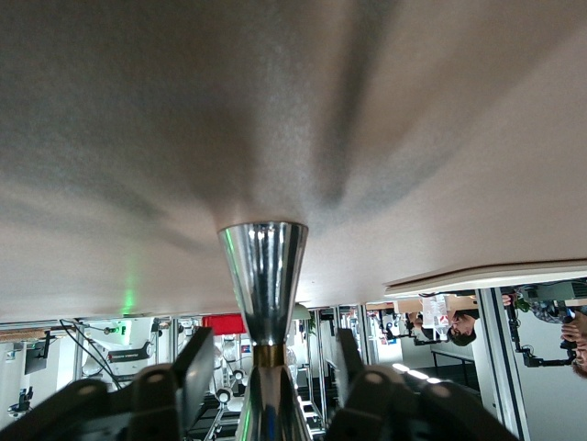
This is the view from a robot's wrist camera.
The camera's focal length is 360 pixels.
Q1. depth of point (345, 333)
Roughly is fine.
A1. Its depth is about 6 in.

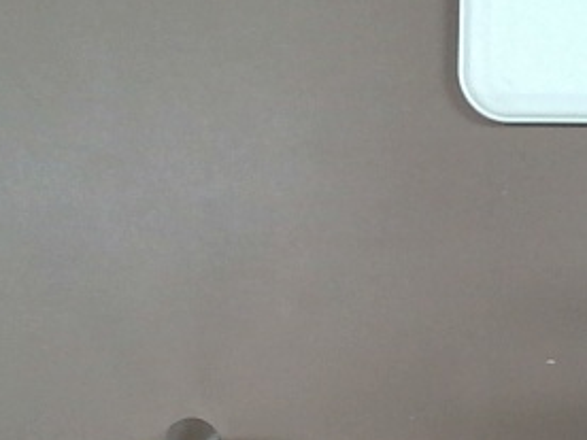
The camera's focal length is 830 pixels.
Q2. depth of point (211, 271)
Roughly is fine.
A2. Its depth is about 23 in.

